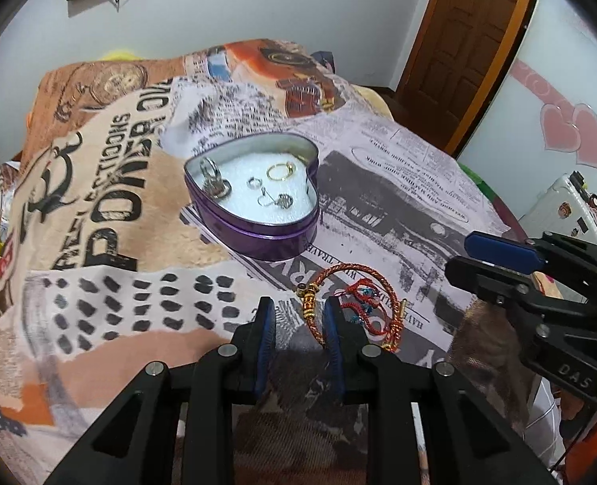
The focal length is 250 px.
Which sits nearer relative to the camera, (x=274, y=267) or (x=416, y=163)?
(x=274, y=267)

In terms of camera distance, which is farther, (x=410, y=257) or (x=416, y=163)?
(x=416, y=163)

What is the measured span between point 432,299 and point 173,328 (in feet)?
0.52

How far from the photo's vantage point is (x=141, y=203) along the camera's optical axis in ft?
0.47

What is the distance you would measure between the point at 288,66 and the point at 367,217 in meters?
0.51

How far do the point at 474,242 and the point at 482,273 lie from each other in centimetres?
4.1

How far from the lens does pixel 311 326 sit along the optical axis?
0.13 meters

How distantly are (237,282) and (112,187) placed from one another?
0.380ft

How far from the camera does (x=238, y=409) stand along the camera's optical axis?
88mm

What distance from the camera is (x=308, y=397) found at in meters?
0.11

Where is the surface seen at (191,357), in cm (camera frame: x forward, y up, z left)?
(9.8, -5.4, 5.0)

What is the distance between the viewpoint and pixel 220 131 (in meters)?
0.22

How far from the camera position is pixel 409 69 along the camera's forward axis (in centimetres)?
149.5

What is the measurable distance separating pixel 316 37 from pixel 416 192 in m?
1.57

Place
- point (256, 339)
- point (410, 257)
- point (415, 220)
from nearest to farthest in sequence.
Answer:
point (256, 339) → point (410, 257) → point (415, 220)

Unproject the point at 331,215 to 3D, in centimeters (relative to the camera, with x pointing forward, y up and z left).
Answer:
(18.1, 2.0, -2.4)

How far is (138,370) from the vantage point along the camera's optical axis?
0.271ft

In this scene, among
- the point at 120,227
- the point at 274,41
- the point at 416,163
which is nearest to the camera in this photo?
the point at 120,227

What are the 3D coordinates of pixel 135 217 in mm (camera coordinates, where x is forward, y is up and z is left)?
(137, 17, 109)

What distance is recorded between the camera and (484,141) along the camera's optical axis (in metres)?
0.82

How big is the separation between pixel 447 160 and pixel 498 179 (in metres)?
0.93

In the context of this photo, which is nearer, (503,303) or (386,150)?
(503,303)

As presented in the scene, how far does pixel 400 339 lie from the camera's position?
0.423 ft
